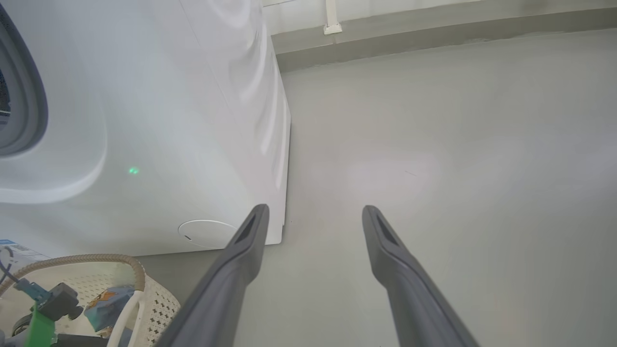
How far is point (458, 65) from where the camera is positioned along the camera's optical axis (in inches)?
29.04

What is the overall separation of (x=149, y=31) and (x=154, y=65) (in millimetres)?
26

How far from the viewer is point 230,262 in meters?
0.072

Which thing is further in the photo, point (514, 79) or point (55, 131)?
point (514, 79)

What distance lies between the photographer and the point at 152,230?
1.226ft

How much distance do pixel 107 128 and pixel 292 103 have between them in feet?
1.859

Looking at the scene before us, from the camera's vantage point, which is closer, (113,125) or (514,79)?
(113,125)

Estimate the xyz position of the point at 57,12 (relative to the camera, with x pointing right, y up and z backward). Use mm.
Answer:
(-173, 111, -149)

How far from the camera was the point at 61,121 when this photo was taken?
0.238 meters

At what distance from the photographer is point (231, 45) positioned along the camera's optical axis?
0.981ft

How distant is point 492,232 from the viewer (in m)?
0.379

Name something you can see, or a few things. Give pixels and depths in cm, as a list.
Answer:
- wall skirting (433, 38): 81.6 cm
- washing machine (183, 120): 21.7 cm
- basket (159, 299): 33.8 cm

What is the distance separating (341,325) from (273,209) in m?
0.199

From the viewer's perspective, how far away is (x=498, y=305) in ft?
1.016

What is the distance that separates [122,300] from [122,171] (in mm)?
218

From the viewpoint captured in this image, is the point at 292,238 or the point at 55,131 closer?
the point at 55,131

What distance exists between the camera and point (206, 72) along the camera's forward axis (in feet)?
0.751

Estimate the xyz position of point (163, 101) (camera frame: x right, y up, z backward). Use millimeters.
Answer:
(-125, 62, -202)
